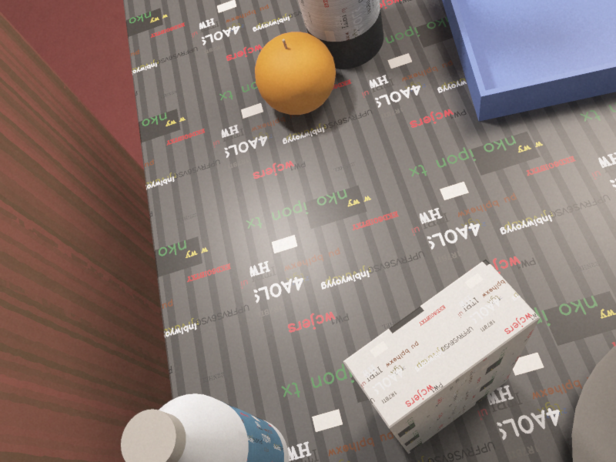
- the box at <444, 355> depth (m): 0.280
- farther-by the point at <446, 421> vs the point at <390, 424> (m): 0.131
- closest to lens, the point at <112, 31> or the point at <346, 377>: point at <346, 377>
